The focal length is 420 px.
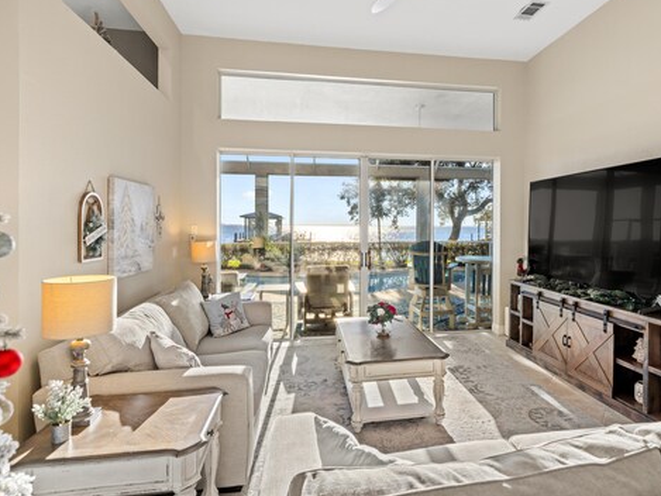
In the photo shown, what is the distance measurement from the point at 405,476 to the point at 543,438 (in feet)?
3.06

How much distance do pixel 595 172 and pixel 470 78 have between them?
2311 mm

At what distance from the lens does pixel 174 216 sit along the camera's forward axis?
4.83m

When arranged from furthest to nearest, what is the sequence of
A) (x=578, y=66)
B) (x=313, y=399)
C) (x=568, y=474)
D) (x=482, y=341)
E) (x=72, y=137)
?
(x=482, y=341)
(x=578, y=66)
(x=313, y=399)
(x=72, y=137)
(x=568, y=474)

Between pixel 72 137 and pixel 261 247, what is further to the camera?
pixel 261 247

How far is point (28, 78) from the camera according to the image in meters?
2.20

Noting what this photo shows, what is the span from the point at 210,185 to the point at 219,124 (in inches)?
28.3

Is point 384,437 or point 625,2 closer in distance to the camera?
point 384,437

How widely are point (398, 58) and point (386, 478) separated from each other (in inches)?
202

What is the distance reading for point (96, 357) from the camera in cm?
229

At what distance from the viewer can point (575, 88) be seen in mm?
4275

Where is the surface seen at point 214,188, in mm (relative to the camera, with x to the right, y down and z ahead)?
(-1318, -705, 5110)

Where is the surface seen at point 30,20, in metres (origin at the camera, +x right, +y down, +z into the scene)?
(-1.42, -1.10, 2.18)

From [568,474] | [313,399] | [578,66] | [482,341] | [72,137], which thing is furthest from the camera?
[482,341]

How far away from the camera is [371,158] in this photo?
5.29 m

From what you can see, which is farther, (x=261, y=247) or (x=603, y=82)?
(x=261, y=247)

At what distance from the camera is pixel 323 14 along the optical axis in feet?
14.1

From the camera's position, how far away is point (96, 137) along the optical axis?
2946 millimetres

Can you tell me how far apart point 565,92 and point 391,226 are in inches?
100.0

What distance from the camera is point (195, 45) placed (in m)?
4.99

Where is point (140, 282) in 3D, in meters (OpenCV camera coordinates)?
(-1.57, 0.28, 3.77)

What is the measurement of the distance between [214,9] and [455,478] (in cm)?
470

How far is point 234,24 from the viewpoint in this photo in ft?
15.3
